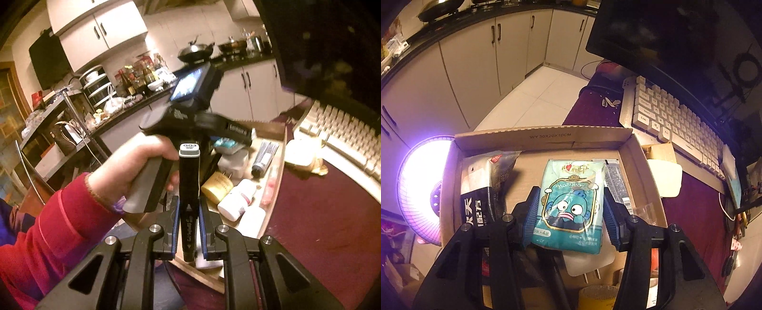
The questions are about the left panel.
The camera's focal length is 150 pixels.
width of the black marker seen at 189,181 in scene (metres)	0.015
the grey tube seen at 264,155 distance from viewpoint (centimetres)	23.9
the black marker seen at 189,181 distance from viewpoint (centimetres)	10.0
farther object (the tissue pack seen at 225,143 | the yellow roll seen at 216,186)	tissue pack
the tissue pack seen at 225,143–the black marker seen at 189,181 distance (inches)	6.9
